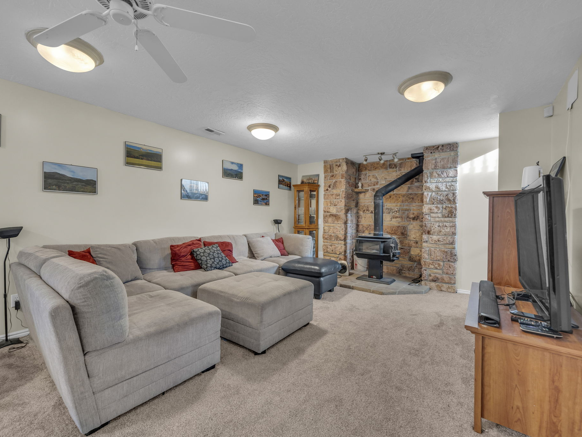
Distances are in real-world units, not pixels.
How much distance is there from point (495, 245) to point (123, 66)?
351 cm

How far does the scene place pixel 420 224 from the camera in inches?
199

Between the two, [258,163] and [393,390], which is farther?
[258,163]

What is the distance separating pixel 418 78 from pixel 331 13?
1058 millimetres

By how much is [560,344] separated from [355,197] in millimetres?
4786

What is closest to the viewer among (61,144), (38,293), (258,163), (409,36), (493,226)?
(38,293)

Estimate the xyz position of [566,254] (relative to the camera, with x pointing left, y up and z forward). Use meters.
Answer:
(-1.20, -0.16, 1.12)

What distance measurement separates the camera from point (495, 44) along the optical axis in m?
1.79

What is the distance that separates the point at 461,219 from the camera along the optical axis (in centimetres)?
410

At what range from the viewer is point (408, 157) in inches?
202

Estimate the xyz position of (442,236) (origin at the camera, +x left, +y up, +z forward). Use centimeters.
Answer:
(-251, -30, 422)

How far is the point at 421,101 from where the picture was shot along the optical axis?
2367 mm

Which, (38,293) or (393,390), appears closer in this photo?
(38,293)

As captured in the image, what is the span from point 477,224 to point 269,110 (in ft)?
11.7

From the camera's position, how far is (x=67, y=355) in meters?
1.26

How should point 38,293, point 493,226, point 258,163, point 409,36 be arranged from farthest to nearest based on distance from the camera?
1. point 258,163
2. point 493,226
3. point 409,36
4. point 38,293

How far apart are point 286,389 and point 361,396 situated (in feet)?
1.62

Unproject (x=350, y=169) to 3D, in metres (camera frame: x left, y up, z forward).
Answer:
(-1.30, 1.07, 5.56)

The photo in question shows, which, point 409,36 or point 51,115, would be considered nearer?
point 409,36

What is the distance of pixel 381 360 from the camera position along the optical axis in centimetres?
211

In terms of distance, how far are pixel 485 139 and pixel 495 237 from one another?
98.1 inches

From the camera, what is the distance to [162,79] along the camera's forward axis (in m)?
2.33

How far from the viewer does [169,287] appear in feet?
8.75
